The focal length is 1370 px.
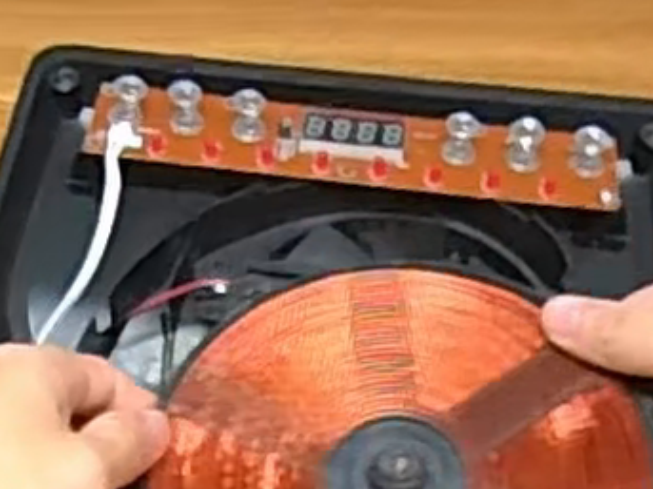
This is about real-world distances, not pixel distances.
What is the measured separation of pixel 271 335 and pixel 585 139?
0.167 metres

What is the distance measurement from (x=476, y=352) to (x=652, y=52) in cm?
29.9

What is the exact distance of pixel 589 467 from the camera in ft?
1.355

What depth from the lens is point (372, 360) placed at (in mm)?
442

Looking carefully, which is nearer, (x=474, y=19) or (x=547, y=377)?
(x=547, y=377)

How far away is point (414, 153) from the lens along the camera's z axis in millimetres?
554

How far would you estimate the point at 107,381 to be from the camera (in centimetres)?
42.3

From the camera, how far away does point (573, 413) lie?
42.3cm

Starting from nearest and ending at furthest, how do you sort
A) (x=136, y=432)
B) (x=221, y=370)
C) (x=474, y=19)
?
(x=136, y=432)
(x=221, y=370)
(x=474, y=19)

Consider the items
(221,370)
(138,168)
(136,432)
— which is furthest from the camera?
(138,168)

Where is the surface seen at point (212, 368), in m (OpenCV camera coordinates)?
(-0.037, 0.040, 0.442)

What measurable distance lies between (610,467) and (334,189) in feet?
0.596

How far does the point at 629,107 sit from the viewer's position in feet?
1.904

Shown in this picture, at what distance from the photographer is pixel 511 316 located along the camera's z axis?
0.450m

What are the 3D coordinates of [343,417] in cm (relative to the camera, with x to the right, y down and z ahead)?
(0.5, 5.4, 43.0)

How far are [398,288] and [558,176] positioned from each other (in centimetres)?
12.6

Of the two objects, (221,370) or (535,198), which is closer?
(221,370)

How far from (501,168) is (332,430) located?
0.549 ft

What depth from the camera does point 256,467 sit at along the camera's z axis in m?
0.421

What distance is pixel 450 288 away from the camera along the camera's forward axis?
45.8cm

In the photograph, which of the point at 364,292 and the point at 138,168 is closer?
the point at 364,292

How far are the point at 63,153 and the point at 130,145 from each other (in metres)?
0.044

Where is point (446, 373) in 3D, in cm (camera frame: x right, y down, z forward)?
(3.8, 4.1, 43.7)
